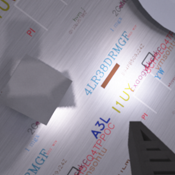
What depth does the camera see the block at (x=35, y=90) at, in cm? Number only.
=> 23.5
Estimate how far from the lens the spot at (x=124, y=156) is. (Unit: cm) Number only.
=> 32.5
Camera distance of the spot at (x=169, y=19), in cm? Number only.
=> 31.6
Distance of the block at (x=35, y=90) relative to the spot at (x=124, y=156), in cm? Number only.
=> 18.2
